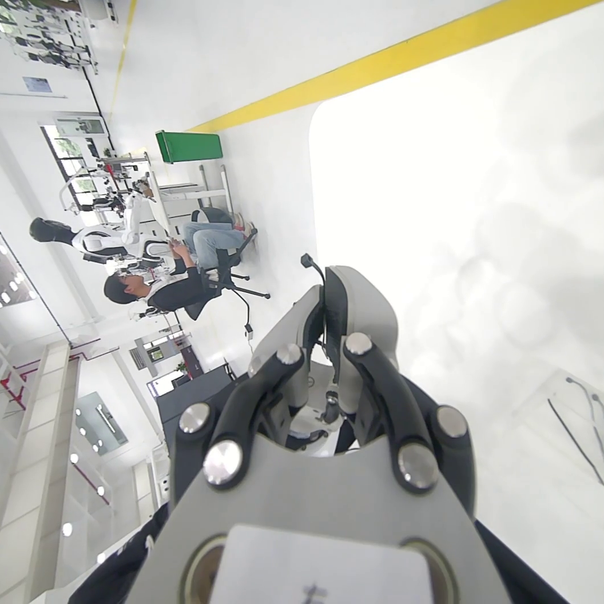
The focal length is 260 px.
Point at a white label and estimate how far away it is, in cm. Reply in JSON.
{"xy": [266, 565], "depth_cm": 4.4}
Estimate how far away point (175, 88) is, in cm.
270.9
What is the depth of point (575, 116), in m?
0.19
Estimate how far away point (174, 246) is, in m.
2.25
